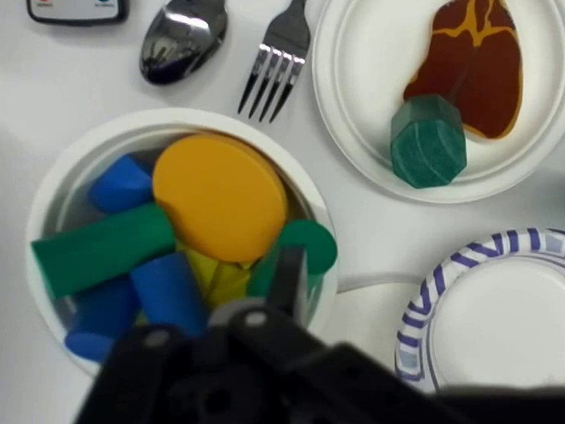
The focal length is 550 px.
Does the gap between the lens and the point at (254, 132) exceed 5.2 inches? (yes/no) Yes
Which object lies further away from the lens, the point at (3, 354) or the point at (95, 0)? the point at (3, 354)
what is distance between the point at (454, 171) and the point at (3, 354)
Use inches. About 11.6 inches, straight-line.
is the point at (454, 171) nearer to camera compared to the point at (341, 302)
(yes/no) Yes
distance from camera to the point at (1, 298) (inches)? Depth: 14.2 inches.
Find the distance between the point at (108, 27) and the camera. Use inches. 12.6 inches or so.
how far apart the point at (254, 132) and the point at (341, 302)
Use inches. Around 4.9 inches.
